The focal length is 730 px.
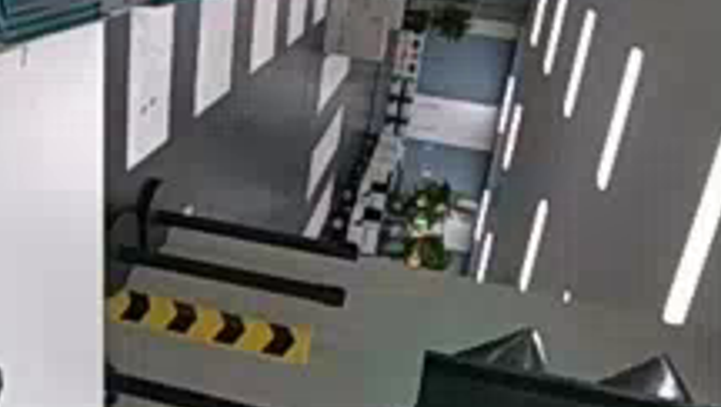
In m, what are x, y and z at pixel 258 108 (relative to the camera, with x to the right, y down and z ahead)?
(-0.667, -0.618, 4.628)

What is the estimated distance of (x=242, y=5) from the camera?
3.756 m

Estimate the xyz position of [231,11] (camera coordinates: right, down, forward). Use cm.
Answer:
(-66.0, -98.2, 360.2)

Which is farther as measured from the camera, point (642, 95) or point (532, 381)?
point (642, 95)

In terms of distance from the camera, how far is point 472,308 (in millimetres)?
3113

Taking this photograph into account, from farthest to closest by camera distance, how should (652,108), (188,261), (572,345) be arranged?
1. (652,108)
2. (572,345)
3. (188,261)

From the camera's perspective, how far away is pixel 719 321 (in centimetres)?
396.5

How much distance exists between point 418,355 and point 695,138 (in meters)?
2.843

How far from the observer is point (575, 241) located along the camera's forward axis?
23.971 feet

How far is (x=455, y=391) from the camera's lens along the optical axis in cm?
187.8

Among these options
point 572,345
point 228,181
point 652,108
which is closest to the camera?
point 572,345

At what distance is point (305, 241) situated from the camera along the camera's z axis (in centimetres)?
298.4

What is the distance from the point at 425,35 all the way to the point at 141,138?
1314.6cm

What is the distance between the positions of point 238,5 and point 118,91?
142.1 cm

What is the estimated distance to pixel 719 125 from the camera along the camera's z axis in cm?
439.1

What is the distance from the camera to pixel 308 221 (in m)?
7.887

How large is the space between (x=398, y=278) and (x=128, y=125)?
1.361 metres

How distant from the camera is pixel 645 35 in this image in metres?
6.185

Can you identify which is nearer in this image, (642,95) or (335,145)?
(642,95)

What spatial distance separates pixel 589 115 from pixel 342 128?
117.37 inches

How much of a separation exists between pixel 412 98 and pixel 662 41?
396.49 inches

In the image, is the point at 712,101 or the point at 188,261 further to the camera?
the point at 712,101

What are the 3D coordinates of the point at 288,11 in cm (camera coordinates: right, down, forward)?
(-50.8, -134.2, 496.4)
